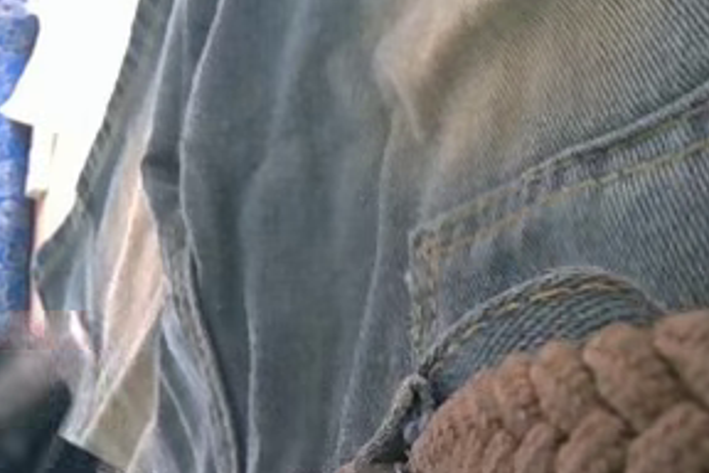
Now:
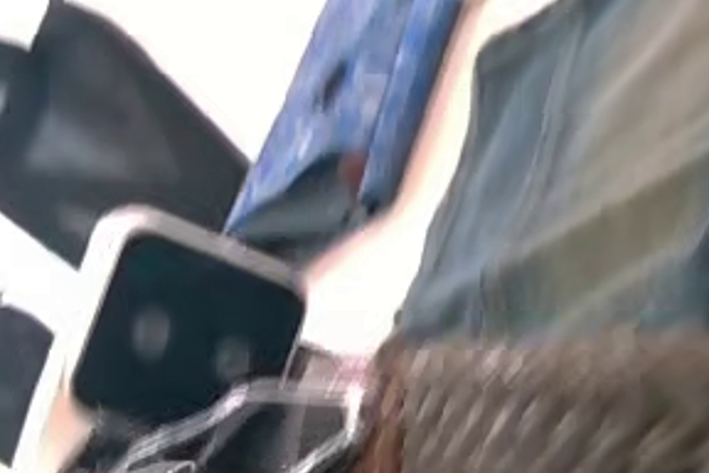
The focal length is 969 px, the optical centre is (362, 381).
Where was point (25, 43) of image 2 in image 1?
out of view
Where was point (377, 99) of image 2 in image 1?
out of view
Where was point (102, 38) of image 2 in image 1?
out of view
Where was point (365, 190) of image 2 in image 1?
out of view
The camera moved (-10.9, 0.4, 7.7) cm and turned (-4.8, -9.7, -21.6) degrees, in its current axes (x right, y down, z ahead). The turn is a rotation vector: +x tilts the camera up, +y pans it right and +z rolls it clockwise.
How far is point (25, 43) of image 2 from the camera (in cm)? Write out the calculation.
Match in image 1: out of view, so can't triangulate
Depth ≈ 111.2 cm
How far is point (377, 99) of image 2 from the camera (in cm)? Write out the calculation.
Match in image 1: out of view, so can't triangulate
Depth ≈ 61.2 cm
